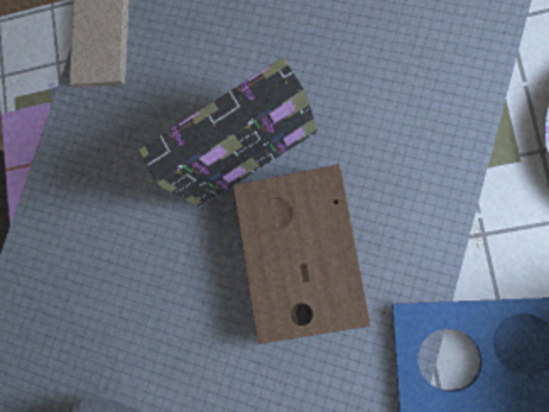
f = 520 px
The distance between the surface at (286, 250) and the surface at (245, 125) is 103 millimetres.
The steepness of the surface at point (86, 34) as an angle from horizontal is 0°.
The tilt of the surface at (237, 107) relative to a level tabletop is 0°.
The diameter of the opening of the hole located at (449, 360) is 47 millimetres.
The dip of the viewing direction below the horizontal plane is 76°.
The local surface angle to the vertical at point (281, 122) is 0°.
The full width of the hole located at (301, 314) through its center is 18 millimetres.
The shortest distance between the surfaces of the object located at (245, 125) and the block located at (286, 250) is 10 millimetres.
